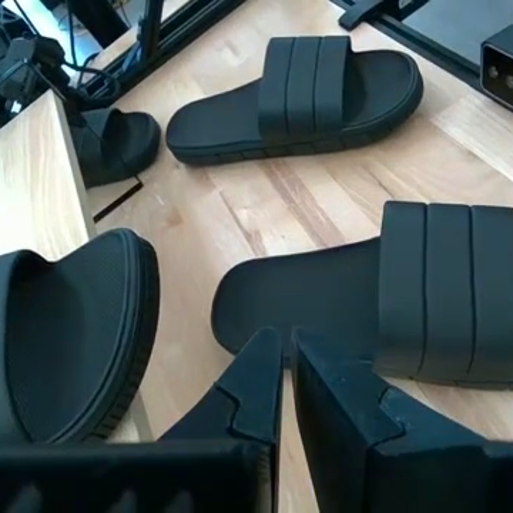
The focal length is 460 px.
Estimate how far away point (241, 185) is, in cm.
45.3
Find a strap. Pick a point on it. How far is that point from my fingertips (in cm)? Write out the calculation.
Where the fingertips would meet: pixel (281, 342), depth: about 11.0 cm
Strap: pixel (299, 91), depth: about 39.6 cm
Forward = object depth - fingertip depth = 39.6 - 11.0 = 28.6 cm
Right of the fingertips: about 4.2 cm
Down from the fingertips: about -16.5 cm
Total distance = sqrt(forward^2 + right^2 + down^2) = sqrt(28.6^2 + 4.2^2 + (-16.5)^2) = 33.3 cm
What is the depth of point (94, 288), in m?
0.215
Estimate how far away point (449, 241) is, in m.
0.255
